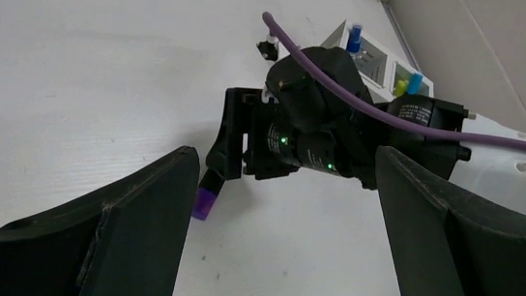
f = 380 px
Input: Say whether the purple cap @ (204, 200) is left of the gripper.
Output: yep
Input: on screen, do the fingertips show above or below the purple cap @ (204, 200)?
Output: The fingertips appear above the purple cap @ (204, 200) in the photo.
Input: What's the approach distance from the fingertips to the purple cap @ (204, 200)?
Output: Looks like 12.0 centimetres.
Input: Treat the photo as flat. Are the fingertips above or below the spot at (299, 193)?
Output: The fingertips appear above the spot at (299, 193) in the photo.
